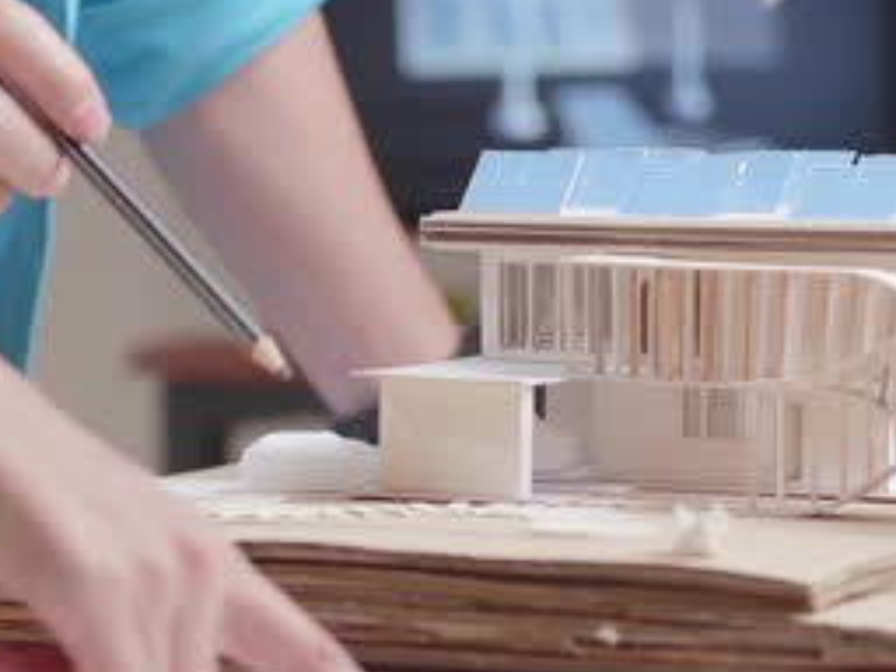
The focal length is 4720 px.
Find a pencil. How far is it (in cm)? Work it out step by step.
Pixel: (176, 257)
Edge pixels: (57, 131), (288, 376)
Size in the image = sqrt((288 - 57)^2 + (376 - 131)^2) = 337 px
Actual size: about 11.8 cm
Depth = focal length * actual size / size in the image = 4720 * 11.8 / 337 = 165.3 cm
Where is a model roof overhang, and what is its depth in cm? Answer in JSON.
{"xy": [750, 232], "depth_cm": 167.0}
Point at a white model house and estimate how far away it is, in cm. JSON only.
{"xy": [729, 327], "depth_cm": 164.9}
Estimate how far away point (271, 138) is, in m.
2.233
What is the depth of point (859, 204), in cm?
167.5
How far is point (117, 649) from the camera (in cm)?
137.6
